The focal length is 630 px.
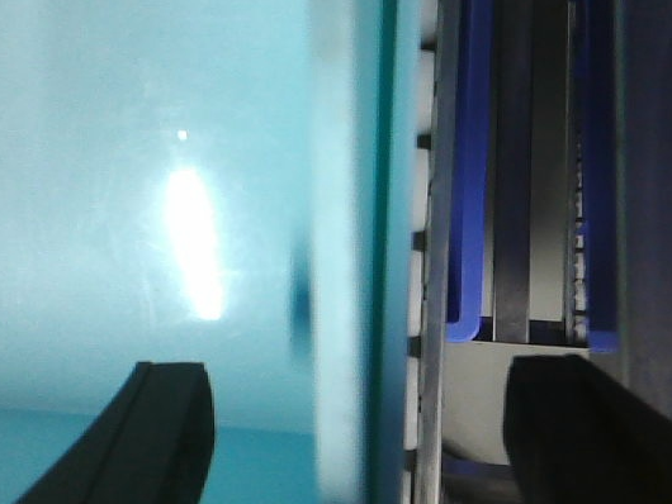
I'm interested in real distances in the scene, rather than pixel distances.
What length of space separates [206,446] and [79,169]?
13.4cm

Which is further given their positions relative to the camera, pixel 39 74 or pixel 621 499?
pixel 39 74

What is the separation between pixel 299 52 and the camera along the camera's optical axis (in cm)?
20.1

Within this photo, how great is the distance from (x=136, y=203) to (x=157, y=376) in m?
0.118

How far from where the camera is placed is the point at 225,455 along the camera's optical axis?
0.215m

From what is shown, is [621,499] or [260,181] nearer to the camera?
[621,499]

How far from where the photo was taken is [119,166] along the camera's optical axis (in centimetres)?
20.7

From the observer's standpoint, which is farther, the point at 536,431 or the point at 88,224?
the point at 88,224

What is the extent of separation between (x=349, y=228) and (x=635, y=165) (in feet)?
0.512

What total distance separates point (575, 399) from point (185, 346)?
0.495 feet

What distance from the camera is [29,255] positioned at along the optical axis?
21.4 centimetres

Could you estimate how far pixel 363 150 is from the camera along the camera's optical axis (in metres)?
0.085

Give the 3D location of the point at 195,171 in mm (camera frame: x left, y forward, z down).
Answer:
(46, 206, -26)

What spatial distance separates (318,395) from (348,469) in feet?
0.034

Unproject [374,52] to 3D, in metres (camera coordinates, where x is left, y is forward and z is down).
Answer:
(-0.006, 0.090, -0.029)

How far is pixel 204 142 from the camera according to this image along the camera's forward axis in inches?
8.07

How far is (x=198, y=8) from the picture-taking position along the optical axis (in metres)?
0.199

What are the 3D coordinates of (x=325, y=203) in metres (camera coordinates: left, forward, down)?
(0.001, 0.080, -0.006)

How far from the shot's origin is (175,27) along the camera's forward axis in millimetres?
200

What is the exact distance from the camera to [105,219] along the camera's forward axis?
21.0cm

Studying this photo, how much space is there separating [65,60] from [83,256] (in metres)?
0.064
